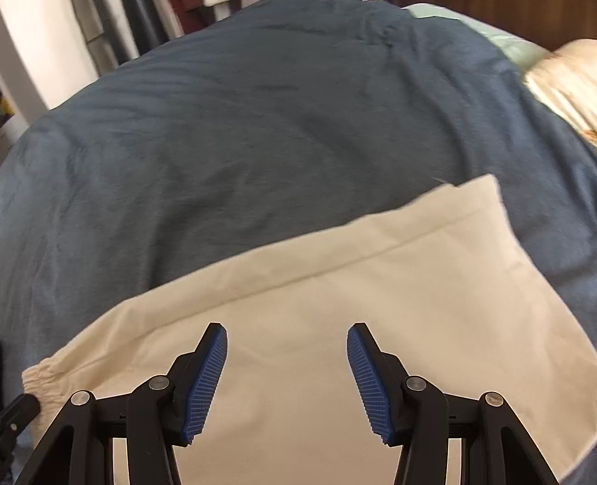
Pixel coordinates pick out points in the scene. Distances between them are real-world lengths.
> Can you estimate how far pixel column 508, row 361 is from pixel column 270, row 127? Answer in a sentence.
They're about 0.322 m apart.
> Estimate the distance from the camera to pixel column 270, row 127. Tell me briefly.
0.311 m, roughly.
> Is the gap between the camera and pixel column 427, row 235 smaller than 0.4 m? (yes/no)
yes
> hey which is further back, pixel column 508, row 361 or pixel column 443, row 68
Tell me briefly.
Farther: pixel column 443, row 68
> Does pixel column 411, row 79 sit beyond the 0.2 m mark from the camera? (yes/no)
yes
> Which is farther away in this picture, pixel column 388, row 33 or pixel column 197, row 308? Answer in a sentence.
Pixel column 388, row 33 sits farther back.
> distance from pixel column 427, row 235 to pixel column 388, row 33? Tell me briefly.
Estimated: 0.489 m.
